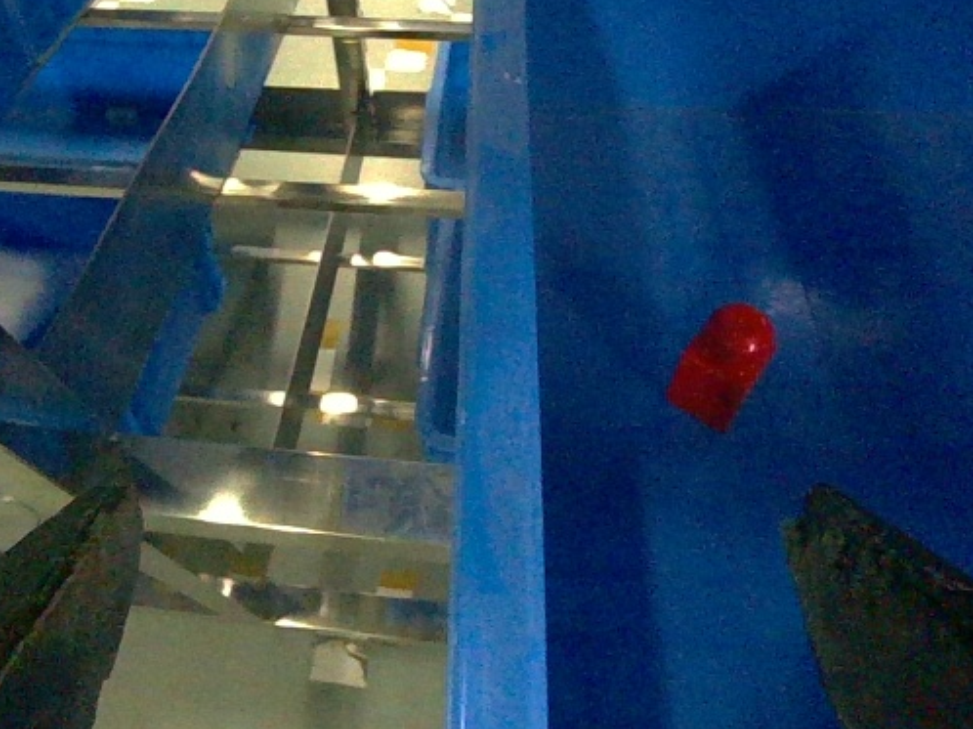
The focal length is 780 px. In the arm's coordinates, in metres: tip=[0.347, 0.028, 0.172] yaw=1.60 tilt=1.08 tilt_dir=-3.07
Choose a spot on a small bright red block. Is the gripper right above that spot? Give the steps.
Small bright red block: pixel (729, 354)
Spot straight below the gripper: (462, 605)
Gap right in the image: about 0.115 m
Gap up in the image: about 0.131 m
Image right, in the arm's axes = (cos(yaw), sin(yaw)) = (cos(1.60), sin(1.60)) = (-0.029, 1.000)
Image up, in the arm's axes = (-sin(yaw), cos(yaw)) = (-1.000, -0.029)
Move = gap right * image right + gap up * image up = 0.115 * (-0.029, 1.000) + 0.131 * (-1.000, -0.029) = (-0.134, 0.111) m
Target = tip + move = (0.347, 0.028) + (-0.134, 0.111) = (0.213, 0.139) m
Length of the move = sqrt((-0.134)^2 + 0.111^2) = 0.174 m
Lined up (within 0.02 m)? 0.174 >= 0.02, so no
